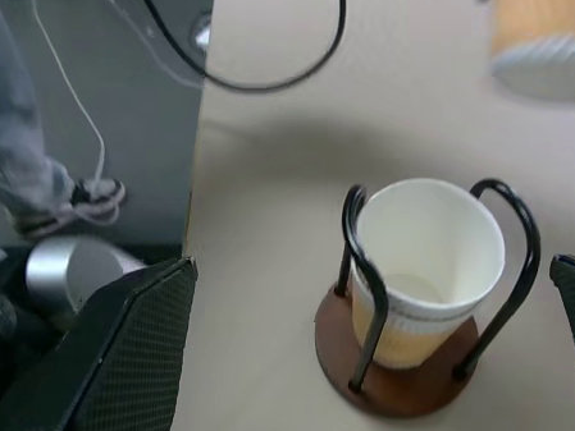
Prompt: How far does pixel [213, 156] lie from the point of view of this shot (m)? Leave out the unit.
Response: 0.407

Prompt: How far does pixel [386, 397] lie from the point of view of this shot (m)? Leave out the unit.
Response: 0.287

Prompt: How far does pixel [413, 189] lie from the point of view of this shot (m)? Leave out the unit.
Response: 0.254

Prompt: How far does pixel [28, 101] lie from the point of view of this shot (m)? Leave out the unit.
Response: 1.036

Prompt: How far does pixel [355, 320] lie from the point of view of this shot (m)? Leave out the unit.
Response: 0.294

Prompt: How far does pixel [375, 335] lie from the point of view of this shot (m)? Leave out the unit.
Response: 0.235

